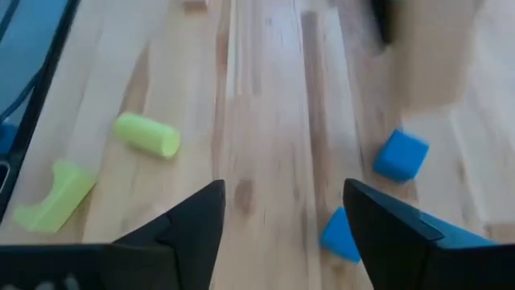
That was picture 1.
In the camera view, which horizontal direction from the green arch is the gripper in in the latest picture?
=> Right
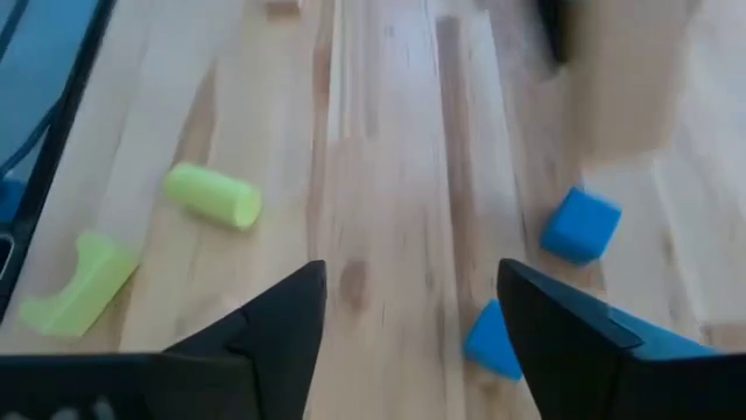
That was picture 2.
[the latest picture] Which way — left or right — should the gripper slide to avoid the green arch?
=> Right
